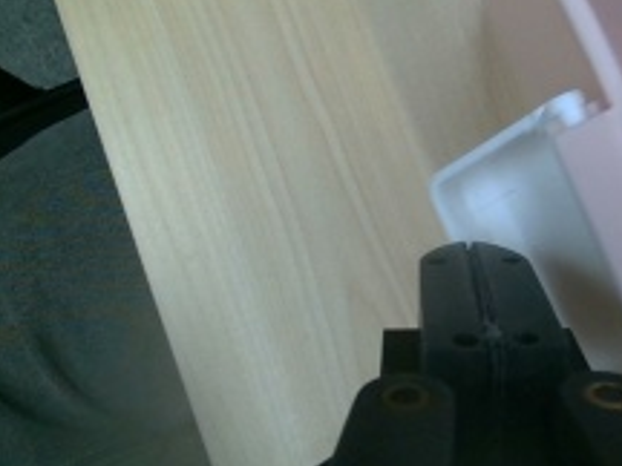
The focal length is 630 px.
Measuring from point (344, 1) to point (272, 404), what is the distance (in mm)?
143

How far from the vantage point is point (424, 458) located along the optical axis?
0.199 feet

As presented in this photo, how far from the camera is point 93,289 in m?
0.331

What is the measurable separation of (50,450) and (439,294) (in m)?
0.303

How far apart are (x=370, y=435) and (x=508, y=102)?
0.529ft

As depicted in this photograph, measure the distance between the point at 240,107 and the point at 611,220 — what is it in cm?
17.6

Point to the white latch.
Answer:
[514, 185]

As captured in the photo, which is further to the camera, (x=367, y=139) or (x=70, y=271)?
(x=70, y=271)

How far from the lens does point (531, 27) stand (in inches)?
7.76

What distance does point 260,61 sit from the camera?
0.231 m

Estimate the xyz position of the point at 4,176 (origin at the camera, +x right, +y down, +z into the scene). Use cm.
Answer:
(-15.8, -2.9, 36.0)

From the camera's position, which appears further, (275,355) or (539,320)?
(275,355)

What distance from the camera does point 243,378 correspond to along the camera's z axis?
22.7cm

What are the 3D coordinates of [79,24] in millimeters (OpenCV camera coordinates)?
(-85, -79, 257)

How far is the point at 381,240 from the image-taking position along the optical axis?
21.3 cm

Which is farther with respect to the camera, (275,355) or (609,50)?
(275,355)

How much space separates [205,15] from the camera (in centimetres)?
24.0

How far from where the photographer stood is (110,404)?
0.343 metres
